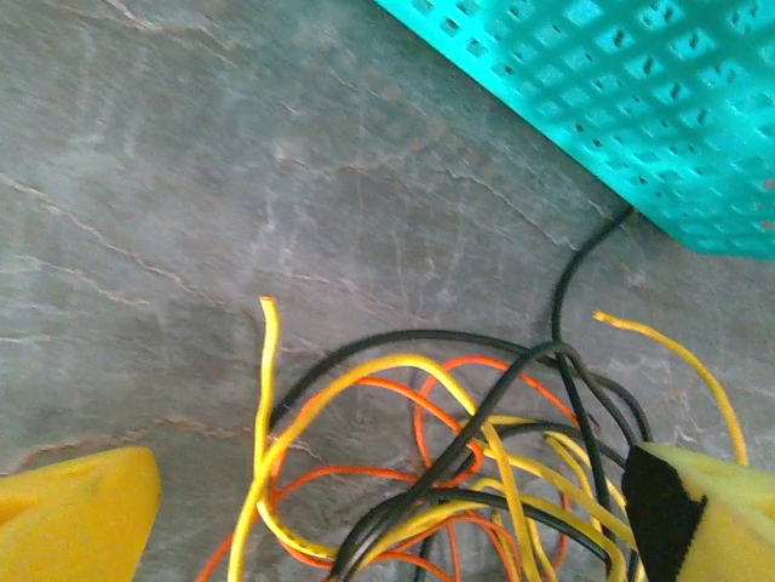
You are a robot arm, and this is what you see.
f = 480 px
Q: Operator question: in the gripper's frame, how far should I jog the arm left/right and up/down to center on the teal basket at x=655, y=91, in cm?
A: Move 7 centimeters to the right and 7 centimeters up.
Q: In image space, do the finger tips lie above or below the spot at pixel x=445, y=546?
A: The finger tips appear above the spot at pixel x=445, y=546 in the picture.
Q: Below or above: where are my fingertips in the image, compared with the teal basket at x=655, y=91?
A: The fingertips appear below the teal basket at x=655, y=91 in the image.
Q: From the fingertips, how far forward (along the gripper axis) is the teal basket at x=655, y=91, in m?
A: Close to 0.07 meters.
